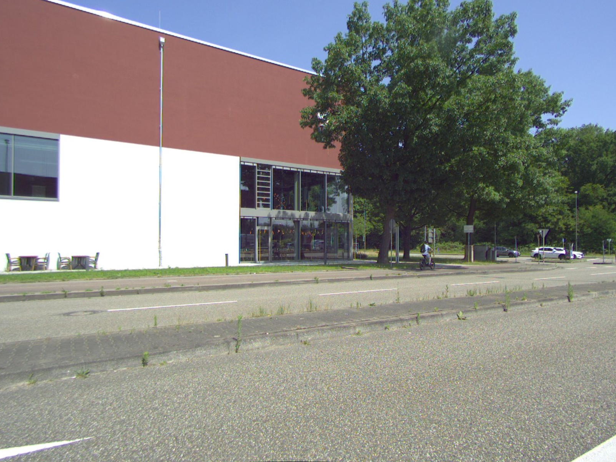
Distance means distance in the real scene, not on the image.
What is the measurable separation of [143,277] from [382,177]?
15.3 metres

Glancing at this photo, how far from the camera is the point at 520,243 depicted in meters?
72.1

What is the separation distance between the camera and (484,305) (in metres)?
7.57

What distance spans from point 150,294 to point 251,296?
3.36 meters

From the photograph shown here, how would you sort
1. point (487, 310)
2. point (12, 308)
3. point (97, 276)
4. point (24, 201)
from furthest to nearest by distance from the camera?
point (24, 201)
point (97, 276)
point (12, 308)
point (487, 310)

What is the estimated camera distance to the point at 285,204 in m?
34.4

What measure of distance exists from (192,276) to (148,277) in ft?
5.29

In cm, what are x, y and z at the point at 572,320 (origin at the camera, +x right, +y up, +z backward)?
(468, -153, -688)

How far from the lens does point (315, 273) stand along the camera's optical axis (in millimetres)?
16593

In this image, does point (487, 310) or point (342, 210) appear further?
point (342, 210)

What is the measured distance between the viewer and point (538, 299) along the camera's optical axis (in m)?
8.64

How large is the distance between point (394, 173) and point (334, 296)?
1681 centimetres

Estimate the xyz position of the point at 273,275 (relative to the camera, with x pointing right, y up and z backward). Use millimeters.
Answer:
(-1439, -1773, -15773)

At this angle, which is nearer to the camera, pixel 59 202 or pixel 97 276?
pixel 97 276

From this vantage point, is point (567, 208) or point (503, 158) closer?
point (503, 158)

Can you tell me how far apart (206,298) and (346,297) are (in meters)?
3.80

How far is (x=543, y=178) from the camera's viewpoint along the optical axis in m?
33.8

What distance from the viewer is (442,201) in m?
44.7

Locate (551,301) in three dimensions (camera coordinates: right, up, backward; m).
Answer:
(5.54, -1.55, -8.84)

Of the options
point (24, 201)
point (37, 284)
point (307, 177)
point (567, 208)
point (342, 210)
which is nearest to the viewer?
point (37, 284)

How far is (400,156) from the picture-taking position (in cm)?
2291

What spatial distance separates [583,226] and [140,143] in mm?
71541

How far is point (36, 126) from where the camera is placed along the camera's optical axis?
2000 centimetres
